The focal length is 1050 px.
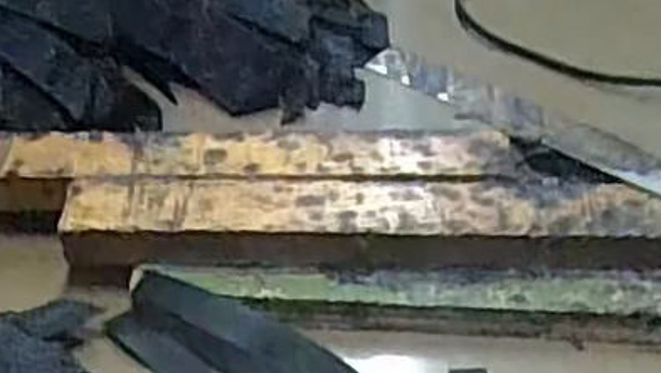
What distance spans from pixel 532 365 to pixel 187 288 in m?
0.16

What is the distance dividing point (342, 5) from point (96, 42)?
18.0 cm

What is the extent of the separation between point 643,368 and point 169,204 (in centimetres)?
22.5

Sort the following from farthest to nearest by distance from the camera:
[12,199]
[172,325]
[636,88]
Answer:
1. [636,88]
2. [12,199]
3. [172,325]

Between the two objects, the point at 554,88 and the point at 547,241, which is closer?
the point at 547,241

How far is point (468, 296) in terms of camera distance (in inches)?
18.77

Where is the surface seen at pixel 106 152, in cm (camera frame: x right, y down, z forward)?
(-11.2, -1.7, 52.5)

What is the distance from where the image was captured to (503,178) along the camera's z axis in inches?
19.60

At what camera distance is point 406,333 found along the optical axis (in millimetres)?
470

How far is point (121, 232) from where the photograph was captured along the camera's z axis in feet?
1.58

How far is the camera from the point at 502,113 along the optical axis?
542 mm

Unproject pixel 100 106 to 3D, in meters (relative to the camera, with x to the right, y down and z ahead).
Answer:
(-0.121, -0.042, 0.551)

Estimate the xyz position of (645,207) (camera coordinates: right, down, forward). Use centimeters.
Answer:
(14.2, 1.0, 48.2)

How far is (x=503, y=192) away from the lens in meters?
0.49

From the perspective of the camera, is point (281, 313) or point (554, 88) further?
point (554, 88)

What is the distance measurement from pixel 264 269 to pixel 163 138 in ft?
0.31

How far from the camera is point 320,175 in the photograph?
506 millimetres

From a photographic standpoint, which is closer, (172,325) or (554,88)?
(172,325)

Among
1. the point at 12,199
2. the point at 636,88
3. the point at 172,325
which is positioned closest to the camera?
the point at 172,325

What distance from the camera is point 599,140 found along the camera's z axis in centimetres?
52.0

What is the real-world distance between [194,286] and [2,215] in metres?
0.12

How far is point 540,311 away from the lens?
0.47 meters

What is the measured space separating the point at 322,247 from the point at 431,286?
53mm
